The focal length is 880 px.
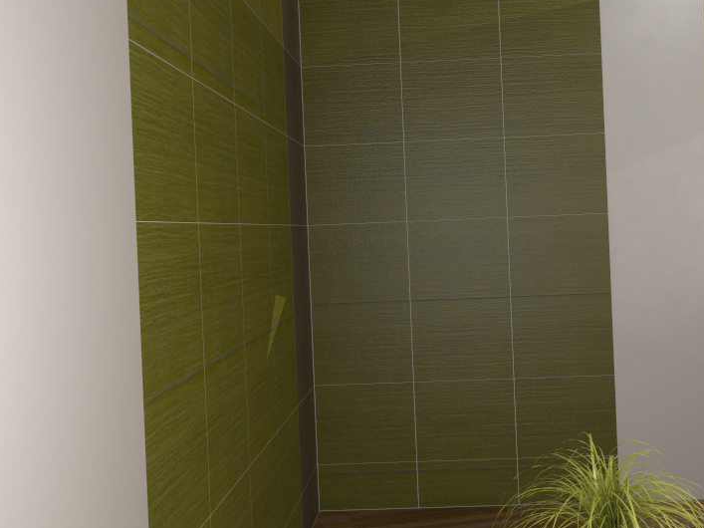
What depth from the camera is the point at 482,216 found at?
4.55 meters

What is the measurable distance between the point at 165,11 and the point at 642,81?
2.93 meters

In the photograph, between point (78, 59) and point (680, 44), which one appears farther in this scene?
point (680, 44)

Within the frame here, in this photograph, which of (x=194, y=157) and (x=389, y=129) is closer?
(x=194, y=157)

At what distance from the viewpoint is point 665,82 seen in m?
4.43

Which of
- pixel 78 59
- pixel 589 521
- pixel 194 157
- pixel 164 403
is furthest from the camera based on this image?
pixel 194 157

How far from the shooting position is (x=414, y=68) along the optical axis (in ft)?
14.9

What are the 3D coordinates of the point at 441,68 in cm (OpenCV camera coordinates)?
(47, -102, 454)

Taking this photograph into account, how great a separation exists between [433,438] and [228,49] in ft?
8.06

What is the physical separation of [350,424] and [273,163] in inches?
62.9

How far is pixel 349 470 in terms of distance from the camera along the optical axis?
467 centimetres

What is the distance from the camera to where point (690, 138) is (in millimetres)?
4431

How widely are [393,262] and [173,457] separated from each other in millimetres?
2481

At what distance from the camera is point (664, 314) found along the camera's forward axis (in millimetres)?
4481

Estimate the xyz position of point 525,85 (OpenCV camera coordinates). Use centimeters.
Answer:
(90, -93, 450)

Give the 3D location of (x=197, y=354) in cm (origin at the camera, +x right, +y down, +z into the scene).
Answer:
(-43, 25, 251)

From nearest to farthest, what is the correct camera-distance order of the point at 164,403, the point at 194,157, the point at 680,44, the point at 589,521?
1. the point at 589,521
2. the point at 164,403
3. the point at 194,157
4. the point at 680,44

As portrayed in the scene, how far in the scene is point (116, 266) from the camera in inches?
75.2

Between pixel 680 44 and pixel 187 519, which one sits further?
pixel 680 44

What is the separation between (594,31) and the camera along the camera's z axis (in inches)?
175

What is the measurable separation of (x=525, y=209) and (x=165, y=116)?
2.63 m

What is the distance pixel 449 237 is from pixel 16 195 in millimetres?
3269

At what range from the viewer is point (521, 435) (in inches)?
180
